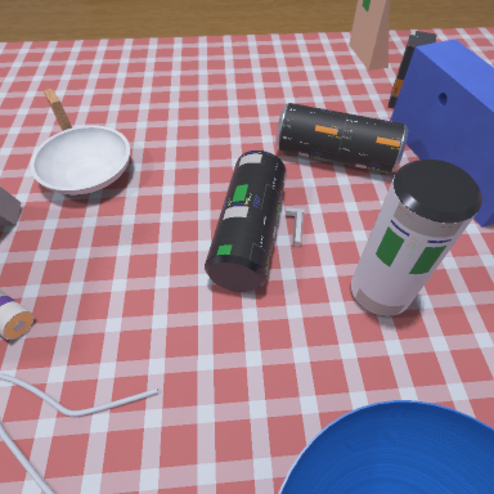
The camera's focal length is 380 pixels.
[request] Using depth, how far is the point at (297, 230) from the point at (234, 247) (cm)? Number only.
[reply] 9.0
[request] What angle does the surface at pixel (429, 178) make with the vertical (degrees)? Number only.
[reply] 90
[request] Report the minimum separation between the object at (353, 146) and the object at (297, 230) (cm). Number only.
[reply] 7.1
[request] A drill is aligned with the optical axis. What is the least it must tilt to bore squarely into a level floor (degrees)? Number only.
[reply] 36
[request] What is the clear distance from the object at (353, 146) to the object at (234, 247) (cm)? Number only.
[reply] 4.3
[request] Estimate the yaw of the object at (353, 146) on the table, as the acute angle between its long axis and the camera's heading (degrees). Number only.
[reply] 72
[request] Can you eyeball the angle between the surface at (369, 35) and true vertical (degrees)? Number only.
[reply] 1
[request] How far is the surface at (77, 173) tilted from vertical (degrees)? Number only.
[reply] 90
